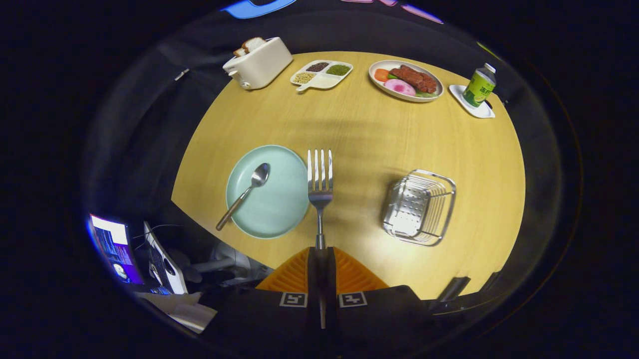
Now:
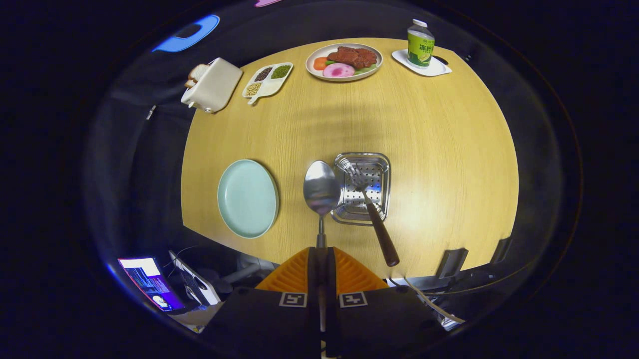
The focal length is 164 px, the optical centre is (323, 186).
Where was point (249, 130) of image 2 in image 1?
[289, 118]
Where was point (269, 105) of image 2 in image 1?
[319, 99]
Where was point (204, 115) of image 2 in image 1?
[236, 91]
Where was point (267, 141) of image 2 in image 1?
[309, 134]
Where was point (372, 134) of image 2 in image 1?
[422, 158]
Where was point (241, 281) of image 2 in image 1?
[211, 273]
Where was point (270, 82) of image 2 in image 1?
[324, 76]
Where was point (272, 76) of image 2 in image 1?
[328, 71]
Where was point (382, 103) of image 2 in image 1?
[434, 131]
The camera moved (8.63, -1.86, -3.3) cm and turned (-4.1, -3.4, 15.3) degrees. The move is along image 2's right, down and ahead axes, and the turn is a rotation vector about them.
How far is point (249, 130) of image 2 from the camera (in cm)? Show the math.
Match in image 1: (289, 118)
Lens distortion: too large to triangulate
Estimated depth ≈ 38.5 cm
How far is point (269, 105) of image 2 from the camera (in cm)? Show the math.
Match in image 1: (319, 99)
Lens distortion: too large to triangulate
Estimated depth ≈ 37.1 cm
